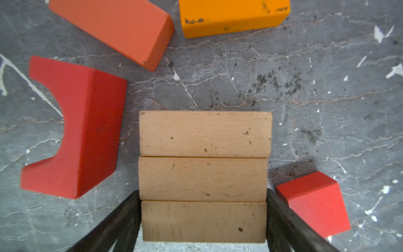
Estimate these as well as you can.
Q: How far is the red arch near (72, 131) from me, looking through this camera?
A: 6.6 centimeters
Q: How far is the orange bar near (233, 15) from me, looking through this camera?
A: 7.4 centimeters
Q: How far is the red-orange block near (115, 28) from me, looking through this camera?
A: 7.5 centimeters
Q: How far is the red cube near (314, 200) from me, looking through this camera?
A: 8.2 centimeters
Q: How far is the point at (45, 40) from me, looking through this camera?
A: 9.2 centimeters
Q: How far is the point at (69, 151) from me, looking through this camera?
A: 6.7 centimeters
